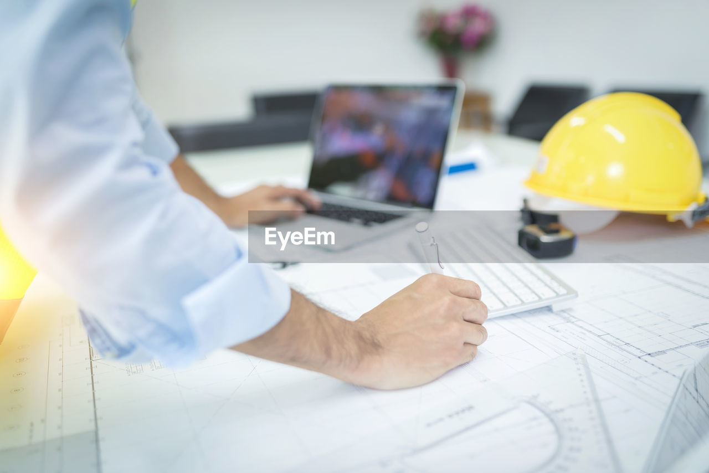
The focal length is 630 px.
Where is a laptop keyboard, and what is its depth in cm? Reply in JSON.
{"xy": [354, 214], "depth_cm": 111.4}
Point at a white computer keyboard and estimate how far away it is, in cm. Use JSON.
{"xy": [502, 276], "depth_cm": 82.0}
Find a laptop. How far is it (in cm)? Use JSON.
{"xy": [379, 155], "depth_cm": 116.7}
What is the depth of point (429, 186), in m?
1.08
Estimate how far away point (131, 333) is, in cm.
54.4
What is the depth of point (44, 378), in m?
0.67
